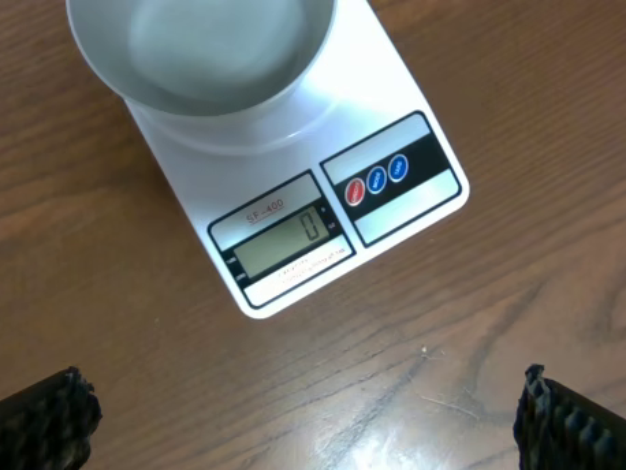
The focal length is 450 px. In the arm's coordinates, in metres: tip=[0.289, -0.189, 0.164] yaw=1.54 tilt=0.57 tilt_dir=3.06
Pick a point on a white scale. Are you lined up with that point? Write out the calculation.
White scale: pixel (310, 182)
Going straight down, the gripper lands at: (298, 335)
Gap right in the image ≈ 0.005 m
Gap up in the image ≈ 0.087 m
Image right, in the arm's axes = (cos(yaw), sin(yaw)) = (cos(1.54), sin(1.54)) = (0.031, 1.000)
Image up, in the arm's axes = (-sin(yaw), cos(yaw)) = (-1.000, 0.031)
Move = gap right × image right + gap up × image up = 0.005 × (0.031, 1.000) + 0.087 × (-1.000, 0.031) = (-0.087, 0.008) m
Goal = tip + move = (0.289, -0.189) + (-0.087, 0.008) = (0.202, -0.181) m
Distance to move = √((-0.087)² + 0.008²) = 0.087 m
Lined up (within 0.02 m)? 0.087 ≥ 0.02, so no
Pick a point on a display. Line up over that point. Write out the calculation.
Display: pixel (301, 230)
Going straight down, the gripper lands at: (298, 335)
Gap right in the image ≈ 0.001 m
Gap up in the image ≈ 0.060 m
Image right, in the arm's axes = (cos(yaw), sin(yaw)) = (cos(1.54), sin(1.54)) = (0.031, 1.000)
Image up, in the arm's axes = (-sin(yaw), cos(yaw)) = (-1.000, 0.031)
Move = gap right × image right + gap up × image up = 0.001 × (0.031, 1.000) + 0.060 × (-1.000, 0.031) = (-0.060, 0.003) m
Goal = tip + move = (0.289, -0.189) + (-0.060, 0.003) = (0.229, -0.186) m
Distance to move = √((-0.060)² + 0.003²) = 0.060 m
Lined up already (within 0.02 m)? 0.060 ≥ 0.02, so no
